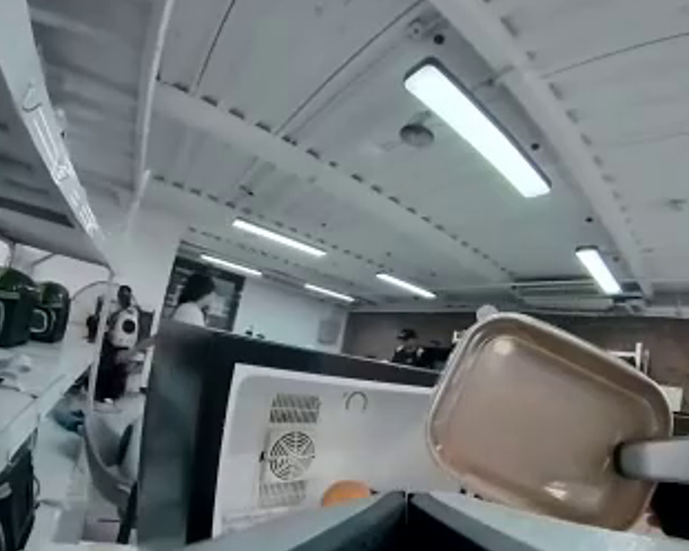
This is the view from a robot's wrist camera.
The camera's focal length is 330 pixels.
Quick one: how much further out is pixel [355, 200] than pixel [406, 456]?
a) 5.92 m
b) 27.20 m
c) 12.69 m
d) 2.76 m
d
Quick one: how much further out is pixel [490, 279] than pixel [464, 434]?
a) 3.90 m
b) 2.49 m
a
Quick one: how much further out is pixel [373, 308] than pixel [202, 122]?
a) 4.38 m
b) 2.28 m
b
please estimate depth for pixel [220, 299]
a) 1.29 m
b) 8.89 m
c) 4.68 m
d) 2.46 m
c
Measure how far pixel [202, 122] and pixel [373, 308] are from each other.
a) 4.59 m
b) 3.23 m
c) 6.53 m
b
